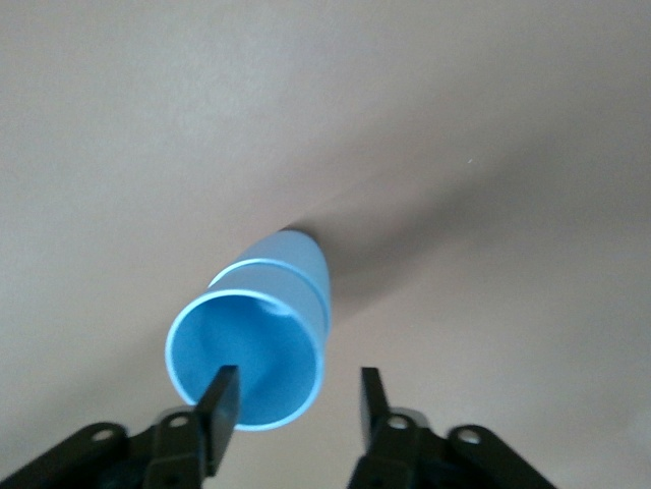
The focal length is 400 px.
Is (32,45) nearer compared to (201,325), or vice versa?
(201,325)

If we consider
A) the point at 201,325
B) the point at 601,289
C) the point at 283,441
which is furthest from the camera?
the point at 283,441

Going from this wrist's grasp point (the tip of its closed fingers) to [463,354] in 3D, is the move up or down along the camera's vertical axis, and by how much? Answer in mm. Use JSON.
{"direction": "down", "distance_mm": 40}

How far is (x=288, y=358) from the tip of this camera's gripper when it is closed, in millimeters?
81

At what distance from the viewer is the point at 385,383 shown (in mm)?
376

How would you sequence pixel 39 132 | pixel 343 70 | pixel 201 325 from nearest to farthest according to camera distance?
pixel 201 325, pixel 343 70, pixel 39 132

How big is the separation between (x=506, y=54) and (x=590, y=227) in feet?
0.51

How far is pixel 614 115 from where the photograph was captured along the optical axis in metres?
0.29

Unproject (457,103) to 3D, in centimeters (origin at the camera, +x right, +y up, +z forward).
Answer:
(9.6, 10.6, 29.1)

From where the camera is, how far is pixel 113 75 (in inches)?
11.45

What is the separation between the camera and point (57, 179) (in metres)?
0.32

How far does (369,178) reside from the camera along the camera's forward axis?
1.021ft

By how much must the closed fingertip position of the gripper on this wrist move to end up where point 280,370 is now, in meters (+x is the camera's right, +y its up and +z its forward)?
(-0.017, -0.013, 0.067)

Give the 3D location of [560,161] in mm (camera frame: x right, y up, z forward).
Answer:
(181, 66, 303)

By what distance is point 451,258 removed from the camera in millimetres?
332

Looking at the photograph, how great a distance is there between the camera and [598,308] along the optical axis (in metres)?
0.34

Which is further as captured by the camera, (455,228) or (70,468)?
(455,228)

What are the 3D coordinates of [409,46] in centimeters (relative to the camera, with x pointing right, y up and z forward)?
(5.8, 14.2, 27.9)

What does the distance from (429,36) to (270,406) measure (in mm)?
262

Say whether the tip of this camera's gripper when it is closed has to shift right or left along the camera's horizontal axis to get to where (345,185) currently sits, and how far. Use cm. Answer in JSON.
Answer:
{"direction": "right", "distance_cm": 2.5}

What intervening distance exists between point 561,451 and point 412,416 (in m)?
0.39

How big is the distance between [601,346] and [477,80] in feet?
0.87

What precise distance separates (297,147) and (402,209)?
9.7cm

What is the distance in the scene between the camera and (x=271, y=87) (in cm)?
29.0

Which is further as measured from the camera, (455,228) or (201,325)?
(455,228)

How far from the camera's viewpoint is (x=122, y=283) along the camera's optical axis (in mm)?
349

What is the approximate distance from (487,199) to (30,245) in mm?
390
